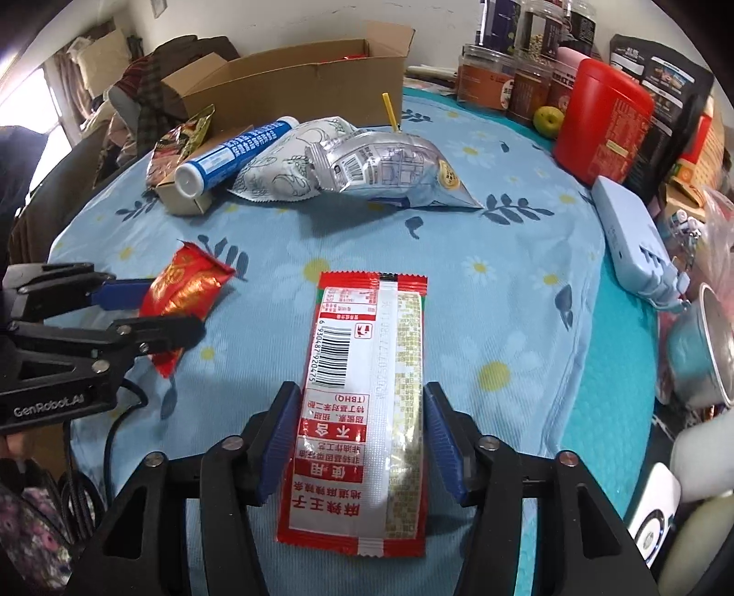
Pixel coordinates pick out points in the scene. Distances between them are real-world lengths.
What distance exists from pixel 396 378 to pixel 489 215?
14.0 cm

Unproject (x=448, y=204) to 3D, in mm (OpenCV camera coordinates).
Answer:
(57, -66, 186)

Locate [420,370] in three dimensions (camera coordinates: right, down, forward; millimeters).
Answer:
(24, 31, 118)

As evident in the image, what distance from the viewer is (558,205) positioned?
0.197 m

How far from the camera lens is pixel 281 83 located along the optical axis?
8.16 inches

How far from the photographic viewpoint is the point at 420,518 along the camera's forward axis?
0.276 ft

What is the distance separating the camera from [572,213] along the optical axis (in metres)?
0.189

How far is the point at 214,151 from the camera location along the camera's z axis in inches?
6.40

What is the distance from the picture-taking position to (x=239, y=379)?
0.407 feet

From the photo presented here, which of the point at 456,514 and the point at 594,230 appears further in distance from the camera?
the point at 594,230

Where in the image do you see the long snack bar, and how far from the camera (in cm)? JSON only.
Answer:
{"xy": [367, 368], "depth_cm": 11.9}

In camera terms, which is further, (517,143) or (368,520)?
(517,143)

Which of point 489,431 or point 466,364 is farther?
point 466,364

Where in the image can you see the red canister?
(601, 119)

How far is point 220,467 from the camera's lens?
59 millimetres

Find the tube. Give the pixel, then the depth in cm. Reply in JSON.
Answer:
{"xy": [238, 150], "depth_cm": 18.0}

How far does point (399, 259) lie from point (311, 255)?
52mm

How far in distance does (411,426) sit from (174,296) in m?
0.132

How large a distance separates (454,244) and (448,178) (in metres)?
0.044

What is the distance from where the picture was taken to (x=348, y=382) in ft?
0.381

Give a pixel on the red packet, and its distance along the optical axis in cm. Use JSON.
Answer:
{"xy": [188, 293], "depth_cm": 12.7}
